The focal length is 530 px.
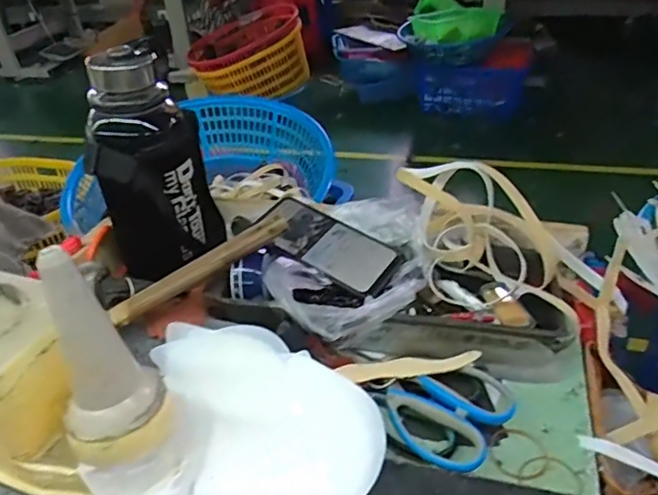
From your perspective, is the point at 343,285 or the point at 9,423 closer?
the point at 9,423

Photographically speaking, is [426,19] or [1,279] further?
[426,19]

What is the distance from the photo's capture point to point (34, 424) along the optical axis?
37.0cm

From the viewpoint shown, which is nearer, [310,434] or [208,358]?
[310,434]

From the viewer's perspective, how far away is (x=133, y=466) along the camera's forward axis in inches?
14.71

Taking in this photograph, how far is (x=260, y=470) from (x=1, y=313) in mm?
223

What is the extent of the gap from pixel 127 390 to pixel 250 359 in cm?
12.5

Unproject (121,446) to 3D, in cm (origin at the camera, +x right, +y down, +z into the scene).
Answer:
(-14.4, 13.9, 36.9)

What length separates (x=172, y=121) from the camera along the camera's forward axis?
1.806 ft

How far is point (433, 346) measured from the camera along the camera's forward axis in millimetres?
511

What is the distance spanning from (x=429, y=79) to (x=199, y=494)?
2.293 m

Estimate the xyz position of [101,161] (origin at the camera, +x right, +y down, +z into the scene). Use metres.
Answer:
(-0.220, -0.083, 0.511)

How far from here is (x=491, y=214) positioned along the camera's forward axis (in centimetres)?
54.8

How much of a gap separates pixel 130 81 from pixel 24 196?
1.589 m

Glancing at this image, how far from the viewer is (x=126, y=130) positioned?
1.718 feet

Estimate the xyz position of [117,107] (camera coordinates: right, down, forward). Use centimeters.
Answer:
(-21.1, -13.9, 52.7)

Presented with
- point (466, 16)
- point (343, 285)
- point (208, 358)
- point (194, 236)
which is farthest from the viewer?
point (466, 16)

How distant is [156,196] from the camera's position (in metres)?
0.522

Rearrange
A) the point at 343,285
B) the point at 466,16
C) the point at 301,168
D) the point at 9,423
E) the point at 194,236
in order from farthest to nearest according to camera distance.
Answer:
the point at 466,16, the point at 301,168, the point at 194,236, the point at 343,285, the point at 9,423

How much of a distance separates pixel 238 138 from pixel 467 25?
5.312 feet

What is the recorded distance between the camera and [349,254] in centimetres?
56.2

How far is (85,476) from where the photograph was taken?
14.48 inches

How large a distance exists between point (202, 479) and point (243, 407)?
0.063 metres
